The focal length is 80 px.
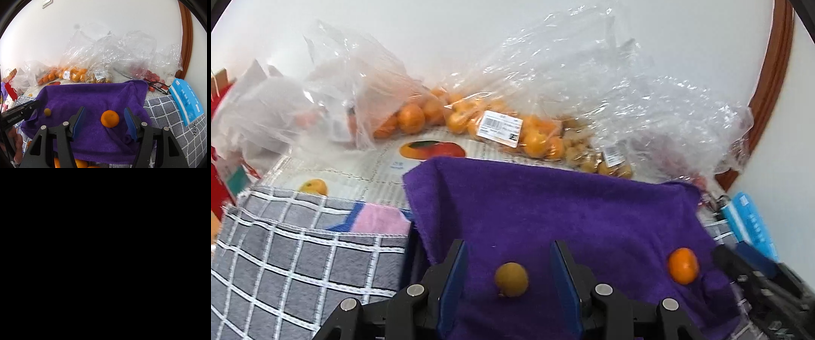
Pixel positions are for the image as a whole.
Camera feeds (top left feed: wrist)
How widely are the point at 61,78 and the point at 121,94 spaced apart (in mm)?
313

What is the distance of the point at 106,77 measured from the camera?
0.29 meters

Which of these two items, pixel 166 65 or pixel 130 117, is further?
pixel 166 65

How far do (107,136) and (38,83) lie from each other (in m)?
0.41

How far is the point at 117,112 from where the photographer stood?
0.628 feet

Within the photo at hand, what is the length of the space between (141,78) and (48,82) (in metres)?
0.43

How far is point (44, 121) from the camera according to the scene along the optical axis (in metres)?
0.17

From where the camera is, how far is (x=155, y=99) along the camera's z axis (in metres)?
0.21

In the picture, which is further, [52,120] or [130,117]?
[52,120]

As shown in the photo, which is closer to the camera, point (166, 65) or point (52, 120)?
point (52, 120)

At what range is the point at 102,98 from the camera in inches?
9.34

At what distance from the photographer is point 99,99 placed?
0.776ft

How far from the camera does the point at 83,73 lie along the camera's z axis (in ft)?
1.08

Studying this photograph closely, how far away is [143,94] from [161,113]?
0.09 metres

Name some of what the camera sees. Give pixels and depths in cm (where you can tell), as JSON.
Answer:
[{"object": "orange mandarin", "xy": [109, 120], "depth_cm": 15.5}, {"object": "blue tissue pack", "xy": [186, 100]}, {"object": "grey checked cloth", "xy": [168, 116], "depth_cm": 16.0}, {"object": "brown fruit", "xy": [47, 111], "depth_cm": 18.3}]

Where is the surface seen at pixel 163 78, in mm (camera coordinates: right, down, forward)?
(255, -41, 279)

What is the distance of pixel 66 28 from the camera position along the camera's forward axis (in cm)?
28.1

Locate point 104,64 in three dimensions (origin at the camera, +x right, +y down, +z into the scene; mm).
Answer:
(-4, -82, 274)
